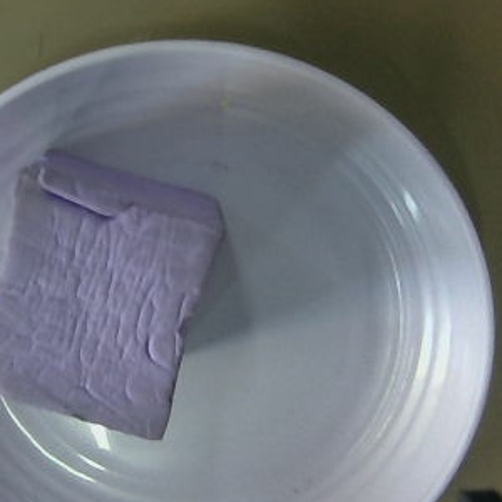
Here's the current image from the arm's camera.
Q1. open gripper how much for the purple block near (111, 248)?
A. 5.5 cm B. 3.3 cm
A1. A

